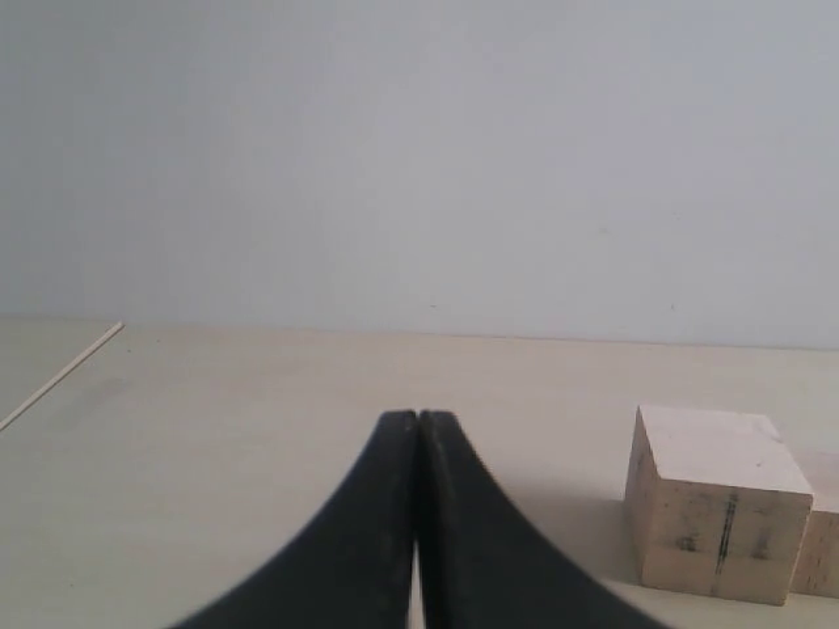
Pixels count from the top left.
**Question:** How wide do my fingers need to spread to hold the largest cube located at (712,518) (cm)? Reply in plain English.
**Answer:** Width-wise, the largest cube located at (712,518) comes in at 10.6 cm.

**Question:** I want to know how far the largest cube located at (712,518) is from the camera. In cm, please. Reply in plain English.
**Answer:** The distance between the lens and the largest cube located at (712,518) is 36.1 cm.

